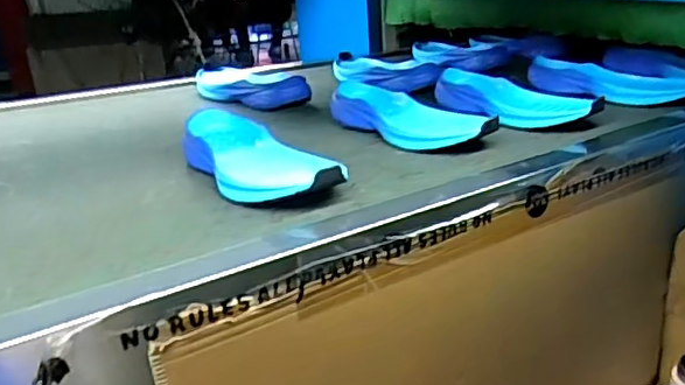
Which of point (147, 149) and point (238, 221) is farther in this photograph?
point (147, 149)

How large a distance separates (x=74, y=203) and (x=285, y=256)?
0.268m

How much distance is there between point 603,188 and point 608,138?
0.097 m

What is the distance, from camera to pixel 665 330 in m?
0.907

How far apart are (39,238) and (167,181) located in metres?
0.158

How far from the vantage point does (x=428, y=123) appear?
784mm

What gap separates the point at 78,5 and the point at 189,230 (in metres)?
1.657

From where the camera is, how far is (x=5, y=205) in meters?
0.680

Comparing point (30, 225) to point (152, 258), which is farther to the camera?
point (30, 225)

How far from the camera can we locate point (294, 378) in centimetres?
56.1

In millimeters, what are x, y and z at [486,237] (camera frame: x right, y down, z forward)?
(141, 44, 628)

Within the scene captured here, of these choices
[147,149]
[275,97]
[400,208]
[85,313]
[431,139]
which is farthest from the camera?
[275,97]

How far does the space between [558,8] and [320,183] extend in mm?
740

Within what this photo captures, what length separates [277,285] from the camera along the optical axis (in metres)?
0.511

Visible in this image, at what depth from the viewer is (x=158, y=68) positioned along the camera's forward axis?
6.773ft

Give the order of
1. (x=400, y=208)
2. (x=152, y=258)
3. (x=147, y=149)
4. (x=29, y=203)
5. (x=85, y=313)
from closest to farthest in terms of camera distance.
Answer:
(x=85, y=313), (x=152, y=258), (x=400, y=208), (x=29, y=203), (x=147, y=149)

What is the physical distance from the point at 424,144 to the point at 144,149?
0.352 meters

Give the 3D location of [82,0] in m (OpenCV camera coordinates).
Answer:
(-0.723, -0.537, 1.957)

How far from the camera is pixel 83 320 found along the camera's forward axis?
438mm

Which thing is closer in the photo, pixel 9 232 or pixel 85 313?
pixel 85 313

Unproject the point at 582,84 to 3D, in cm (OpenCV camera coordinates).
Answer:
(37.8, -17.0, 99.7)

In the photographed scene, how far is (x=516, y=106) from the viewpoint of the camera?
0.863 m

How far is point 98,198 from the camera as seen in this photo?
67.4 cm
